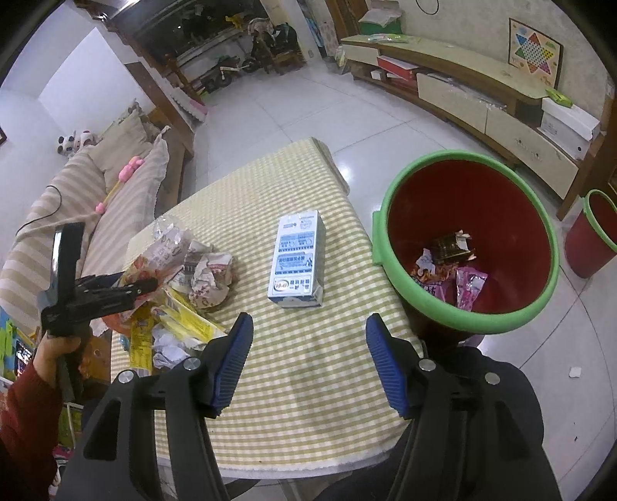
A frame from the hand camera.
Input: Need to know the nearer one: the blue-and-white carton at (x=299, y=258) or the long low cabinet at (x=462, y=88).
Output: The blue-and-white carton
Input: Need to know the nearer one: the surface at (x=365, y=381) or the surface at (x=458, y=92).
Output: The surface at (x=365, y=381)
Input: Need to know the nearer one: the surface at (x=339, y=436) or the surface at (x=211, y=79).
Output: The surface at (x=339, y=436)
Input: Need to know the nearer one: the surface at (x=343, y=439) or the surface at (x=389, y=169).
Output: The surface at (x=343, y=439)
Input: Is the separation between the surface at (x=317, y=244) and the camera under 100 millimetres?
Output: No
